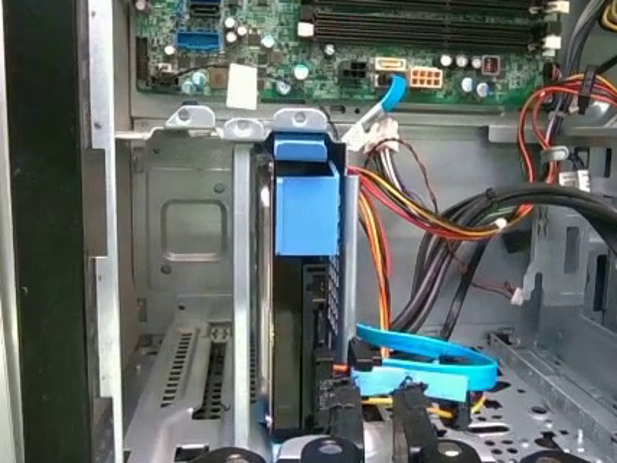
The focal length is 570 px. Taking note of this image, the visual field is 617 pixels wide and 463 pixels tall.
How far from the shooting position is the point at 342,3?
311 millimetres

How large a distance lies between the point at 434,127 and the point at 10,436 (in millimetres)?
320

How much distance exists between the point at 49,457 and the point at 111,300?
5.0 cm

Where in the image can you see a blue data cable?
(430, 361)

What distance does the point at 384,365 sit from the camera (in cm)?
18.9

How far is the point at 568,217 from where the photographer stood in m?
0.31

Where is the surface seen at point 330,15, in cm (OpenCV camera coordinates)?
(1.3, -12.1, 31.2)

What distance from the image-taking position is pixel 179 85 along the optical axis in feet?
1.03

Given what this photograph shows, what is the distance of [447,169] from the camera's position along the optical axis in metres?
0.35

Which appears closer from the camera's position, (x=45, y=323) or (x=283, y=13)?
(x=45, y=323)

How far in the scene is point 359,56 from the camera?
0.32 metres

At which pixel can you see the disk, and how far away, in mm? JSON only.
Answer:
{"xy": [302, 325], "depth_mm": 202}

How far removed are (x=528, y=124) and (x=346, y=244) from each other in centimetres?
20.1

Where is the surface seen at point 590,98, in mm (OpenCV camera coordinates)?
(154, -72, 300)

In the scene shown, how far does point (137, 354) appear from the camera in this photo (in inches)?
12.92

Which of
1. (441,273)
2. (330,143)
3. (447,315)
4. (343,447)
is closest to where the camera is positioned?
(343,447)

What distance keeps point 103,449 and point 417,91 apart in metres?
0.25

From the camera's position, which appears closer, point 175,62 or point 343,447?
point 343,447

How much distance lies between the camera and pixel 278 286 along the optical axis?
199 mm
